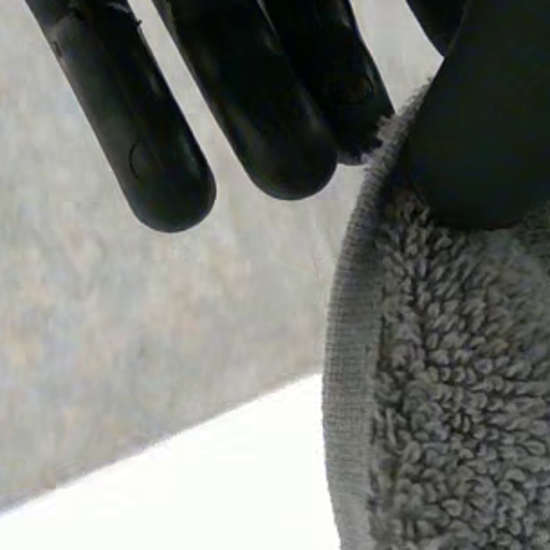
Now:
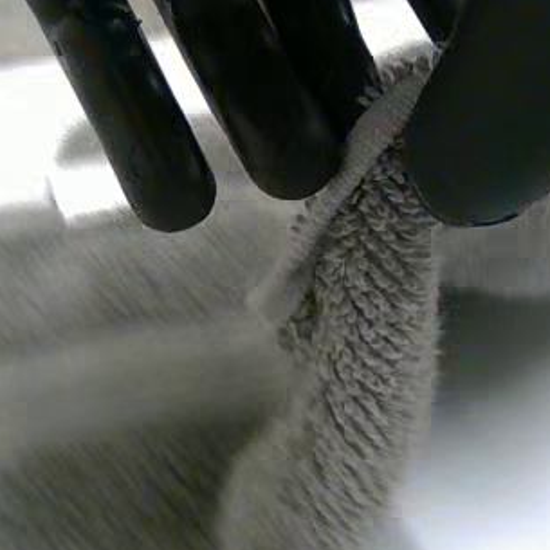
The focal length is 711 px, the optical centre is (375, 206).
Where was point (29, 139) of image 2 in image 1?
[285, 518]
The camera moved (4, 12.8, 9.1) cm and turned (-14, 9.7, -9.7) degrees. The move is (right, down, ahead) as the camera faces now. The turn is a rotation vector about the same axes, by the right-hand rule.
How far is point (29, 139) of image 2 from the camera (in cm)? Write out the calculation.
Same point in image 1: (285, 518)
Lens distortion: small
Corrected for the turn = (285, 518) rotated by (14, -9.7, 9.7) degrees = (134, 308)
Shift in y = 308 - 139 = 169 px
Pixels from centre = 308 - 206 = 102 px
Depth = (focal length * move down - pixels from centre * move ahead) / shift = (711 * 12.8 - 102 * 9.1) / 169 = (9100.8 - 928.2) / 169 = 8172.6 / 169 = 48.4 cm
